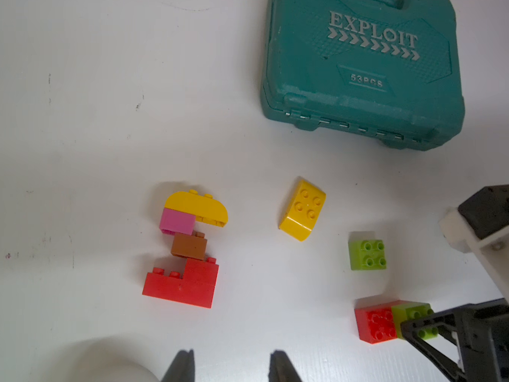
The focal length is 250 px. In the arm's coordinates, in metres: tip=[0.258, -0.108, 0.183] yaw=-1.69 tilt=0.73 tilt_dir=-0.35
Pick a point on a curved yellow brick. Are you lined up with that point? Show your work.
Curved yellow brick: at (209, 211)
Going straight down, the gripper lands at: (199, 316)
Gap right in the image ≈ 0.005 m
Gap up in the image ≈ 0.095 m
Image right, in the arm's axes = (cos(yaw), sin(yaw)) = (cos(-1.69), sin(-1.69)) = (-0.119, -0.993)
Image up, in the arm's axes = (-sin(yaw), cos(yaw)) = (0.993, -0.119)
Move = gap right × image right + gap up × image up = 0.005 × (-0.119, -0.993) + 0.095 × (0.993, -0.119) = (0.094, -0.016) m
Goal = tip + move = (0.258, -0.108) + (0.094, -0.016) = (0.352, -0.124) m
Length of the move = √(0.094² + (-0.016)²) = 0.095 m
Lined up (within 0.02 m)? 0.095 ≥ 0.02, so no
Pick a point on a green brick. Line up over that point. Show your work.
Green brick: at (365, 250)
Going straight down, the gripper lands at: (199, 316)
Gap right in the image ≈ 0.180 m
Gap up in the image ≈ 0.064 m
Image right, in the arm's axes = (cos(yaw), sin(yaw)) = (cos(-1.69), sin(-1.69)) = (-0.119, -0.993)
Image up, in the arm's axes = (-sin(yaw), cos(yaw)) = (0.993, -0.119)
Move = gap right × image right + gap up × image up = 0.180 × (-0.119, -0.993) + 0.064 × (0.993, -0.119) = (0.042, -0.186) m
Goal = tip + move = (0.258, -0.108) + (0.042, -0.186) = (0.300, -0.294) m
Length of the move = √(0.042² + (-0.186)²) = 0.191 m
Lined up before moving (within 0.02 m)? 0.191 ≥ 0.02, so no
